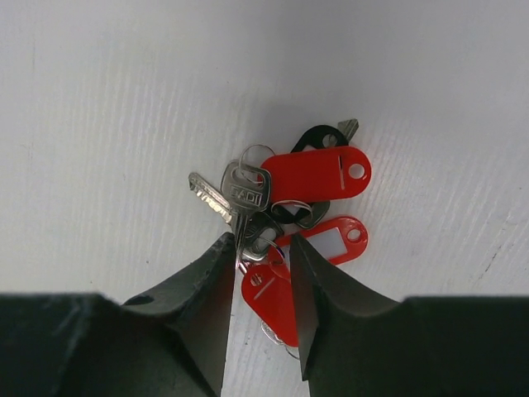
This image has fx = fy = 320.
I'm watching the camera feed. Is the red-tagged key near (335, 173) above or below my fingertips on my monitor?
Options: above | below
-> above
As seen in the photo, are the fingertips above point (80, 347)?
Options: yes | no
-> yes
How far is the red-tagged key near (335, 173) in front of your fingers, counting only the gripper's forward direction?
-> 0.6 inches
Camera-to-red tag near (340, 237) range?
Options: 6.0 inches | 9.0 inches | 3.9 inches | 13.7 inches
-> 6.0 inches
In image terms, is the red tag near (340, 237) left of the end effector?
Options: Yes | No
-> No
